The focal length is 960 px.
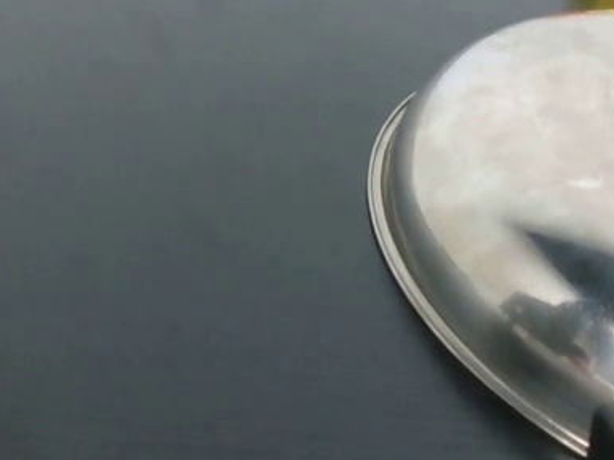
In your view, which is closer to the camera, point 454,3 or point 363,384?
point 363,384

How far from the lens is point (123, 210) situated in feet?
0.915

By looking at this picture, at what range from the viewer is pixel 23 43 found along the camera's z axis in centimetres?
34.2

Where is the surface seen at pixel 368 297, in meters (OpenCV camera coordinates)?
(0.017, 0.019, 0.266)

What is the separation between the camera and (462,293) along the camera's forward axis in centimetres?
25.5

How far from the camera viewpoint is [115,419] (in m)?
0.219

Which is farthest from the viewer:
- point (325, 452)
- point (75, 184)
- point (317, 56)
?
point (317, 56)

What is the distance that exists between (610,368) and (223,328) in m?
0.095

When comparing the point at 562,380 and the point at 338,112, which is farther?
the point at 338,112

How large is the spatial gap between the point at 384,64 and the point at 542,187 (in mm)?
129

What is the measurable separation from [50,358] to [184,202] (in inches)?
2.87

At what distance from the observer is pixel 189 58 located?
35.4 cm

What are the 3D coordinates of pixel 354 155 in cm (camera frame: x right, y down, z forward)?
(1.6, -2.5, 32.1)

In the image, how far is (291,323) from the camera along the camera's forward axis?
25.3cm

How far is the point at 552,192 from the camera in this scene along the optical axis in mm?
258

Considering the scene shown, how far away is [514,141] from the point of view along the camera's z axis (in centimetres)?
27.6

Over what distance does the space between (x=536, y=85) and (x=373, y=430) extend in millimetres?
126

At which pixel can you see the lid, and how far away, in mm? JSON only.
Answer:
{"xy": [581, 232], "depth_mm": 247}
